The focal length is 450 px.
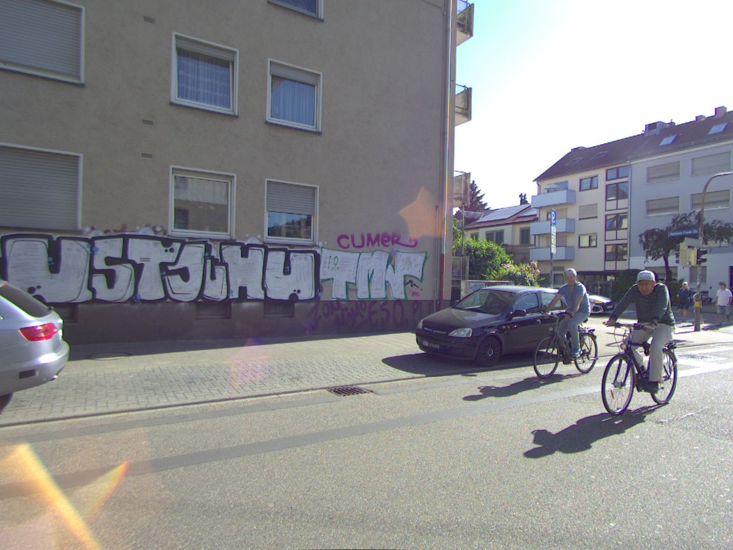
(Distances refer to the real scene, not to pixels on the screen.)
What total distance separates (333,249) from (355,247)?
0.66 metres

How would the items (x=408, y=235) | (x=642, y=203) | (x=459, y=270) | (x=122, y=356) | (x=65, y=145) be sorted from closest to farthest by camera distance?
(x=122, y=356), (x=65, y=145), (x=408, y=235), (x=459, y=270), (x=642, y=203)

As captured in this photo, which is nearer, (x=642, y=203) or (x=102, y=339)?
(x=102, y=339)

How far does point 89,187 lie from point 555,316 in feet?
29.6

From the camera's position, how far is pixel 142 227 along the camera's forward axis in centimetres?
931

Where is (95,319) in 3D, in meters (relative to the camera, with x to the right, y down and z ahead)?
(-5.40, 0.85, 8.91)

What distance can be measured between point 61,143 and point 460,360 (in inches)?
340

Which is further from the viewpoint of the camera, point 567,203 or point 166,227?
point 567,203

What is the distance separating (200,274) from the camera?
9922 millimetres

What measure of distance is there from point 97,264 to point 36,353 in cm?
448

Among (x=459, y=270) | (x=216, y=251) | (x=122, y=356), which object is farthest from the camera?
(x=459, y=270)

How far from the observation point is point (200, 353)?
8.20m

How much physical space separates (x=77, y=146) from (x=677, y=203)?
4296 cm

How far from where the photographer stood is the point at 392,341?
10.5 meters

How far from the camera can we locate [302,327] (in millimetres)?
11279

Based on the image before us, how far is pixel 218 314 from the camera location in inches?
406

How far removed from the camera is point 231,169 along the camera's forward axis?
10234mm

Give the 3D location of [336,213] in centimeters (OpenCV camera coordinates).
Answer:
(-77, -153, 1167)

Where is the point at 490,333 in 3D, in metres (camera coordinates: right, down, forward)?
(2.35, 1.08, 8.58)

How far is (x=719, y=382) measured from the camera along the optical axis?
23.4ft

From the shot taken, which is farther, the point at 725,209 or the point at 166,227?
the point at 725,209

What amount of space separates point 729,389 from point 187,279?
32.3ft

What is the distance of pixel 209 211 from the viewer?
33.6 feet
